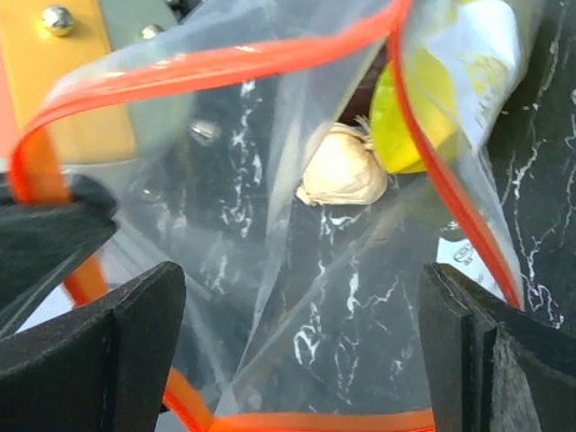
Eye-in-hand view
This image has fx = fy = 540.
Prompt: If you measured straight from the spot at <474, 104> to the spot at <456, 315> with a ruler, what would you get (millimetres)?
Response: 169 millimetres

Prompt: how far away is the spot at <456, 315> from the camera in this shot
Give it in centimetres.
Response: 10.4 centimetres

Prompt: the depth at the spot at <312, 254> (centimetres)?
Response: 41.4 centimetres

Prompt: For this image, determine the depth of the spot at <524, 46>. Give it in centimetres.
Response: 26.3 centimetres

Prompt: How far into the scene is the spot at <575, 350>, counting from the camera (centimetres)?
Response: 8.1 centimetres

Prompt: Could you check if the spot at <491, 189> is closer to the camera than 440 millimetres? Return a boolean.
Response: true

